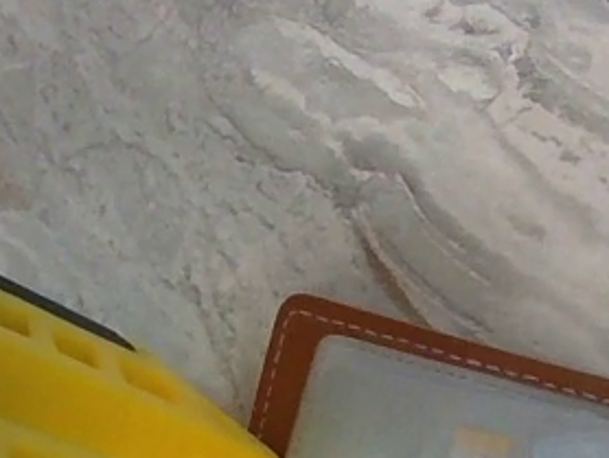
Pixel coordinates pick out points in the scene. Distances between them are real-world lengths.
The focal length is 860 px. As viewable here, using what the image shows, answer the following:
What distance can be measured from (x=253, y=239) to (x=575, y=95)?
6.0 cm

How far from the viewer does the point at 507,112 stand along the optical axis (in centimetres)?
13.7

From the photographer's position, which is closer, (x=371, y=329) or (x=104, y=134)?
(x=371, y=329)

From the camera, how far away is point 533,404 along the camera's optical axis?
0.122m

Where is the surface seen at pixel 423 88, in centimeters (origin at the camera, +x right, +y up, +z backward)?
(2.0, 2.3, -14.5)

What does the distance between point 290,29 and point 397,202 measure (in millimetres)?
39

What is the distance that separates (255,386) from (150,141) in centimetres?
5.3

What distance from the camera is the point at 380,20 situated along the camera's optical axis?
151 mm

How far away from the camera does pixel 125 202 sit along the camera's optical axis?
170 millimetres

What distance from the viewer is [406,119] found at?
14.5 centimetres

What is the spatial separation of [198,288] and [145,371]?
0.024 m

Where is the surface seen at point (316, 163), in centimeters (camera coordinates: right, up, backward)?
(0.2, 1.1, -15.2)

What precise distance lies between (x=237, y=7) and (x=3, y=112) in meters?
0.059

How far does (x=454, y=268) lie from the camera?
13.7cm

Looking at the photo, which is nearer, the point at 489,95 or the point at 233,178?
the point at 489,95

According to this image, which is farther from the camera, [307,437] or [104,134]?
[104,134]

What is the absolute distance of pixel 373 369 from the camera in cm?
13.3

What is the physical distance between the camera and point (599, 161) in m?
0.129

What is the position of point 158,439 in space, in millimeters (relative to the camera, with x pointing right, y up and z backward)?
(-22, -32, -128)

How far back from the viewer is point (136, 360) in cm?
14.1

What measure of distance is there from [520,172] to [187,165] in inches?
2.49
